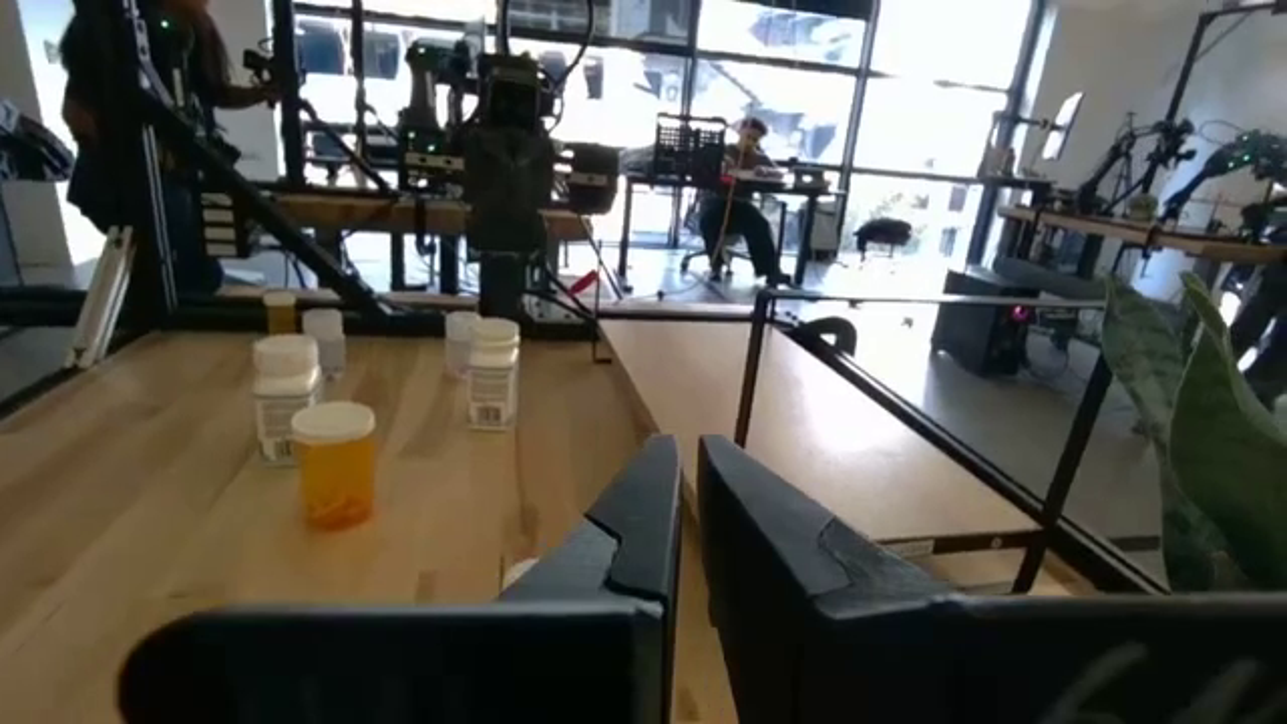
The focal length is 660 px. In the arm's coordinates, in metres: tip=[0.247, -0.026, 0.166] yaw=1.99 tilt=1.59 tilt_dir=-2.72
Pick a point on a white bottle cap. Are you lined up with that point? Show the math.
White bottle cap: pixel (332, 423)
Where the gripper would land, going straight down: below the image
Offset right in the image ≈ -0.178 m
Offset up in the image ≈ 0.248 m
Image right, in the arm's axes = (cos(yaw), sin(yaw)) = (cos(1.99), sin(1.99)) = (-0.407, 0.913)
Image up, in the arm's axes = (-sin(yaw), cos(yaw)) = (-0.913, -0.407)
Move = offset right × image right + offset up × image up = -0.178 × (-0.407, 0.913) + 0.248 × (-0.913, -0.407) = (-0.154, -0.263) m
New position = tip + move = (0.247, -0.026) + (-0.154, -0.263) = (0.093, -0.289) m
Length of the move = √((-0.154)² + (-0.263)²) = 0.305 m
Lined up (within 0.02 m)? 0.305 ≥ 0.02, so no
